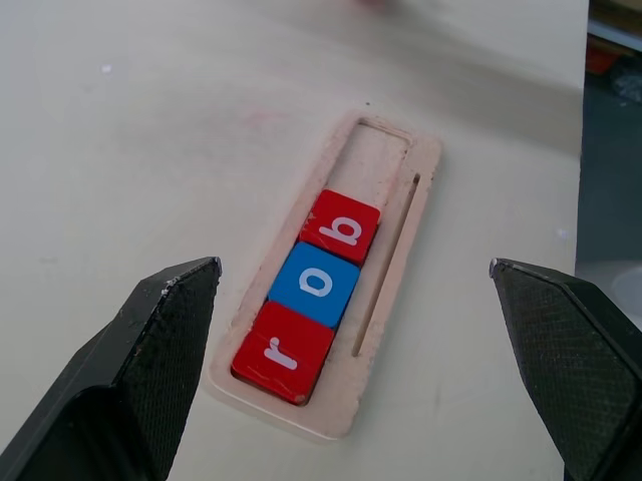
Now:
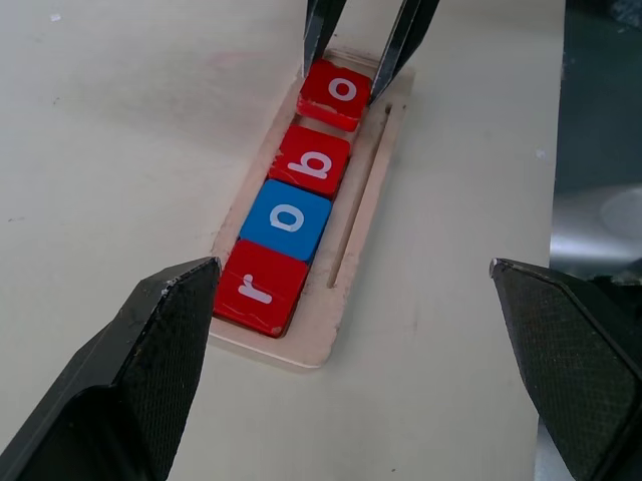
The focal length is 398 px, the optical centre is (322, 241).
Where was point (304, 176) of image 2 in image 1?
[334, 241]
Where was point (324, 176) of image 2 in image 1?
[354, 243]
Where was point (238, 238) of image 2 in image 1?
[266, 299]
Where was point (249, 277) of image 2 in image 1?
[275, 340]
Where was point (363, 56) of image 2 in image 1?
[394, 126]
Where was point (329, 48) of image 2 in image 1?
[362, 116]
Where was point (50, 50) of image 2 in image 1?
[99, 100]
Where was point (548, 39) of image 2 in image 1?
[568, 121]
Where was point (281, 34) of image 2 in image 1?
[316, 99]
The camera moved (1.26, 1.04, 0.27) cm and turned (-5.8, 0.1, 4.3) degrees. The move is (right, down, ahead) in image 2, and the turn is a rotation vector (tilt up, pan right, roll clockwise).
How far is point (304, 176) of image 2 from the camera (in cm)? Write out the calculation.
In image 1: (334, 241)
Lens distortion: small
Corrected for the turn = (334, 241) rotated by (5.8, -0.1, -4.3) degrees = (332, 200)
Shift in x = 332 - 304 = 28 px
Pixels from centre = 332 - 322 = 10 px
Depth = (focal length * move right - pixels from centre * move ahead) / shift = (398 * 1.26 - 10 * 0.27) / 28 = (501.48 - 2.7) / 28 = 498.78 / 28 = 17.8 cm
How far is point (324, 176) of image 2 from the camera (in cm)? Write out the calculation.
In image 1: (354, 243)
Lens distortion: small
Corrected for the turn = (354, 243) rotated by (5.8, -0.1, -4.3) degrees = (352, 200)
Shift in x = 352 - 324 = 28 px
Pixels from centre = 352 - 322 = 30 px
Depth = (focal length * move right - pixels from centre * move ahead) / shift = (398 * 1.26 - 30 * 0.27) / 28 = (501.48 - 8.1) / 28 = 493.38 / 28 = 17.6 cm
